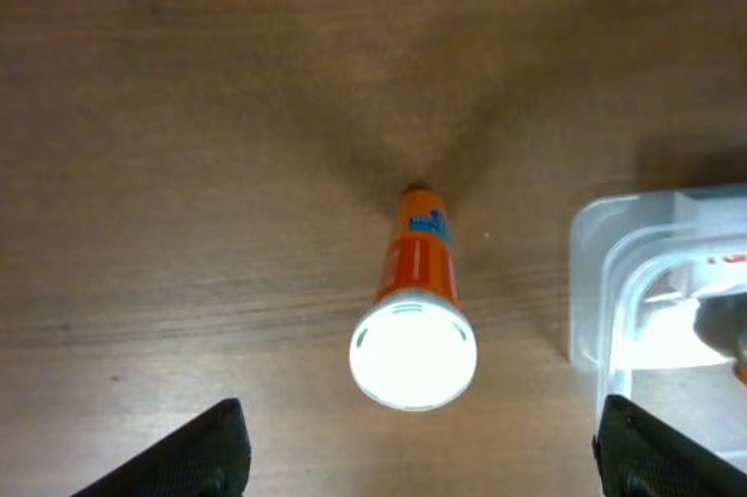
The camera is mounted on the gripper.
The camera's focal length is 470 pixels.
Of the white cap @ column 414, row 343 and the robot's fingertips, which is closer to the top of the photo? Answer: The white cap @ column 414, row 343 is closer to the top edge than the robot's fingertips.
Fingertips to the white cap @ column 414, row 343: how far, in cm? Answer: Looks like 3.2 cm.
